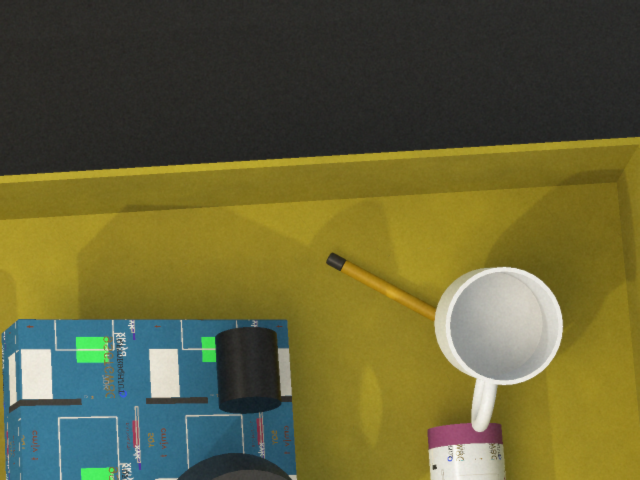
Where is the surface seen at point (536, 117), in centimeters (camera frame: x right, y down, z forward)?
(16.8, -9.5, 160.5)

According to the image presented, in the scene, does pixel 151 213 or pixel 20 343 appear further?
pixel 151 213

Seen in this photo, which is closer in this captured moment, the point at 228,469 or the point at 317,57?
the point at 228,469

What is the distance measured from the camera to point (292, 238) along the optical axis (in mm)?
1583

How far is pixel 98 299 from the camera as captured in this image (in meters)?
1.573

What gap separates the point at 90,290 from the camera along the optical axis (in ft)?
5.167

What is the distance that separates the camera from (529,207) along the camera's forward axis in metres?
1.588

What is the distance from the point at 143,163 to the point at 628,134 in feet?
1.235

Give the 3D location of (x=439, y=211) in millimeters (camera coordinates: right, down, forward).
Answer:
(92, -22, 1587)

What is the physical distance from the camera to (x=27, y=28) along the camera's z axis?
1621 millimetres

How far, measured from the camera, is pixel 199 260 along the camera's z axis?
157.9cm

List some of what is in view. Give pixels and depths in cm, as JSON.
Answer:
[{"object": "cylinder", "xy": [248, 370], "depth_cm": 144.8}, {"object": "pen", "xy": [381, 286], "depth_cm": 156.5}]

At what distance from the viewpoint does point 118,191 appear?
4.983 feet

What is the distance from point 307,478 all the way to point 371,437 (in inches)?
2.24

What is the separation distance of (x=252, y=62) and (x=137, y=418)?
0.315 metres

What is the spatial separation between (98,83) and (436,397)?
35.9cm

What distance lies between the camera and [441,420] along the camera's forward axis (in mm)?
1554
